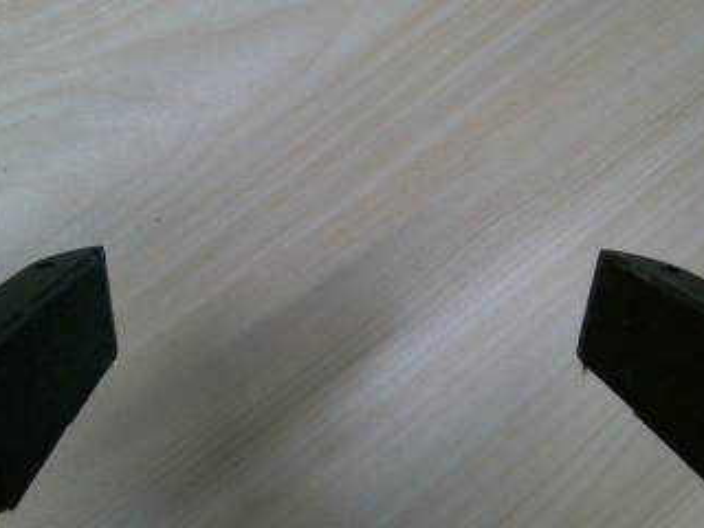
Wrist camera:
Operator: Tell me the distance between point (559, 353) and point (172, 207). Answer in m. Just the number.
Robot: 0.125
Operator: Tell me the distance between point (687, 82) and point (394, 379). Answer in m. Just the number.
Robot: 0.153
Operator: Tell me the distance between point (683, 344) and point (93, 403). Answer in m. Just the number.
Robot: 0.125
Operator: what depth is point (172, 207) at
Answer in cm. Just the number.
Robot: 12.8
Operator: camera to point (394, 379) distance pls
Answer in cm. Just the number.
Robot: 14.0
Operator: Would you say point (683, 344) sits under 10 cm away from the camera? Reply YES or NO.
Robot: YES
